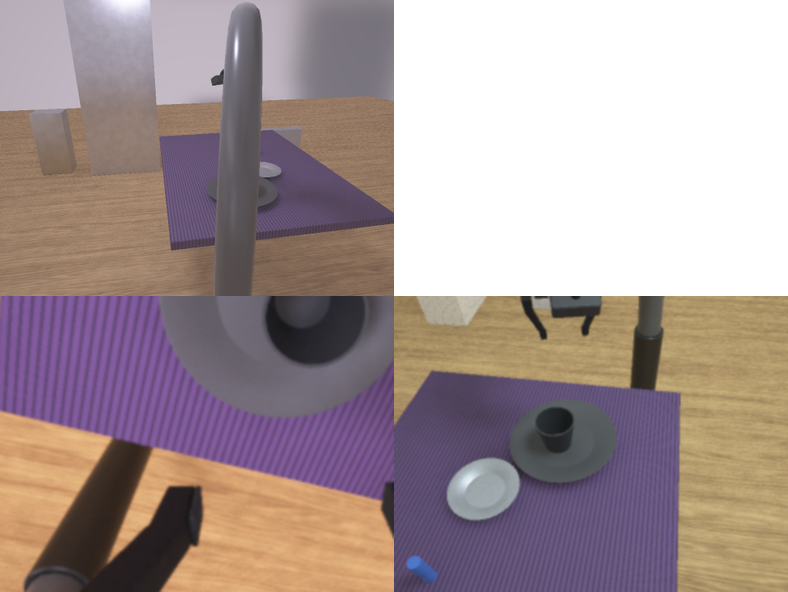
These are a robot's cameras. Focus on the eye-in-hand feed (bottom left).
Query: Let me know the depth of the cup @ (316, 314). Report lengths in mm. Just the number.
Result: 346
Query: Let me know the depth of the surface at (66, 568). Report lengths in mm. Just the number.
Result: 550
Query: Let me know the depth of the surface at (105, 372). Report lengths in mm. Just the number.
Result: 416
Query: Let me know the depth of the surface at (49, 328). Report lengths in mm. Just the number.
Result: 397
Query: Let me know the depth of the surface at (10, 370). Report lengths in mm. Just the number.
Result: 427
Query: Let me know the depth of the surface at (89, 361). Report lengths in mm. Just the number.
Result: 411
